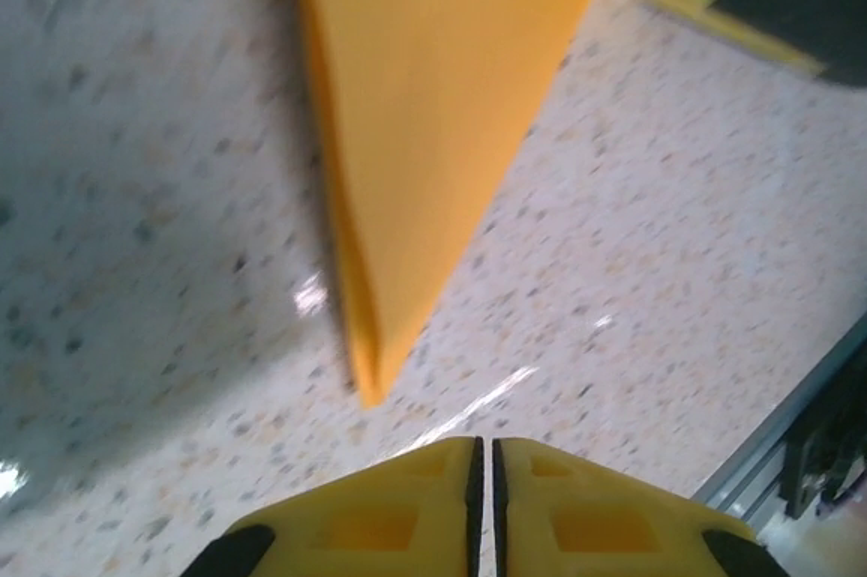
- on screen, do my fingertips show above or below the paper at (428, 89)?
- In the camera image, the fingertips are below the paper at (428, 89).
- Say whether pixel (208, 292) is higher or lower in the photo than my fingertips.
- Pixel (208, 292) is higher in the photo.
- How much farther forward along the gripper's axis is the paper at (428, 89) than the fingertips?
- The paper at (428, 89) is 1.8 inches ahead.
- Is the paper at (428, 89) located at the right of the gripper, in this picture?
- no
